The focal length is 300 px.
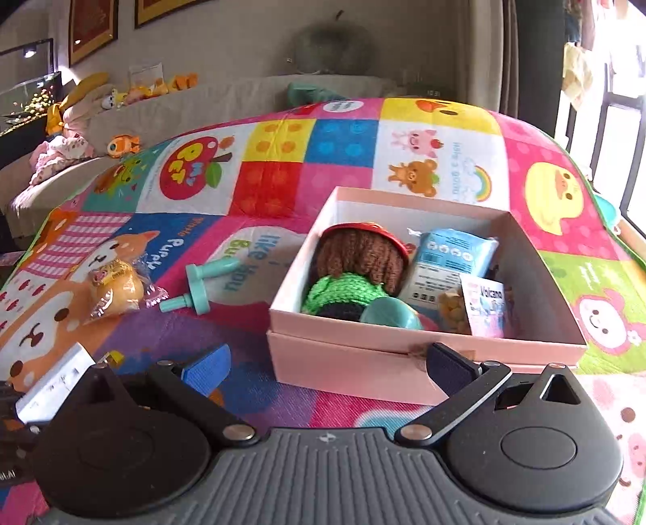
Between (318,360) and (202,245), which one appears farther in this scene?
(202,245)

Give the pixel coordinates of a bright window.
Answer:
(614, 121)

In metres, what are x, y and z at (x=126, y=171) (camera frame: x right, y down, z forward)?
(-0.415, -0.209, 0.490)

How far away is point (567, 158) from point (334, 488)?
0.561 metres

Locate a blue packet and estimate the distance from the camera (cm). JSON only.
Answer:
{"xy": [448, 259], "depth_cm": 23.1}

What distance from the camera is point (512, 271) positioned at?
255 millimetres

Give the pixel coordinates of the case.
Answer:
[57,382]

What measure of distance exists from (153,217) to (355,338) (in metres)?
0.421

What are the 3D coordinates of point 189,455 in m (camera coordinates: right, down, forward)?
(-0.025, 0.033, 0.043)

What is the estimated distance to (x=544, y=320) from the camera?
0.604 ft

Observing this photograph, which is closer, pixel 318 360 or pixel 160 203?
pixel 318 360

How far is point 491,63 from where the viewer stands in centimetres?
55.9

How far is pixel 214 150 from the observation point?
0.448 m

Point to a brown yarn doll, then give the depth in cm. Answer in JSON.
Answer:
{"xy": [359, 255], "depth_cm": 22.0}

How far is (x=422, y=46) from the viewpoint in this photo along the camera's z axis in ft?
3.017

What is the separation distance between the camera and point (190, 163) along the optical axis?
1.480 feet

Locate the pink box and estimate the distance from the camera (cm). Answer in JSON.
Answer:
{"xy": [343, 364], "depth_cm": 16.8}

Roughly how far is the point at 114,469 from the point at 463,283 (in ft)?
0.731

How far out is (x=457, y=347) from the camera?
0.138 meters

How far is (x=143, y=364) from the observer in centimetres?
20.0

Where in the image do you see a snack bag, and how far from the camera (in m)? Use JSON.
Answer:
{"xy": [483, 303], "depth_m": 0.196}

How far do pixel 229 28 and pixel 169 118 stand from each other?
54.0 centimetres

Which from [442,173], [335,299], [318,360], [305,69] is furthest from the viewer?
[305,69]
